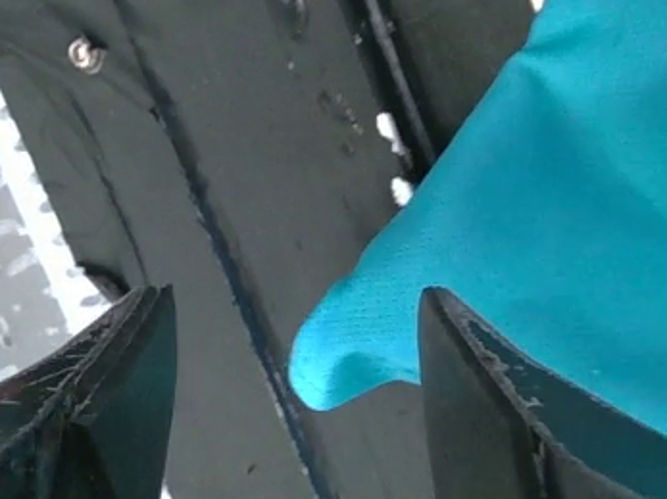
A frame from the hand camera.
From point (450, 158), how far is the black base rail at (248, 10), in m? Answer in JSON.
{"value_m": 0.068}
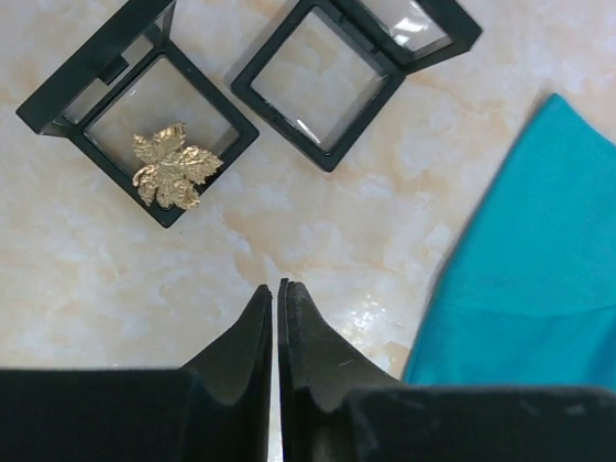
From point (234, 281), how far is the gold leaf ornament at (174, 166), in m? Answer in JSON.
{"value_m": 0.070}
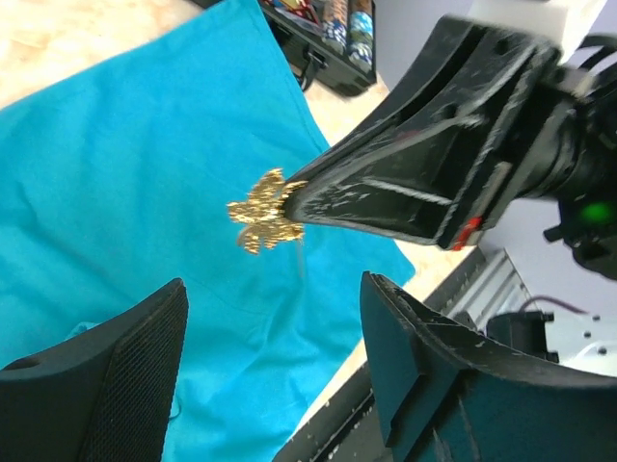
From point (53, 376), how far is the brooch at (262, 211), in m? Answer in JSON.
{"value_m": 0.123}
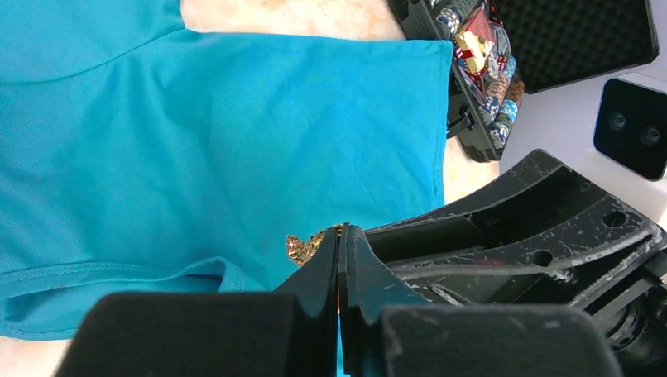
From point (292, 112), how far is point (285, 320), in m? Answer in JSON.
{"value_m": 0.359}
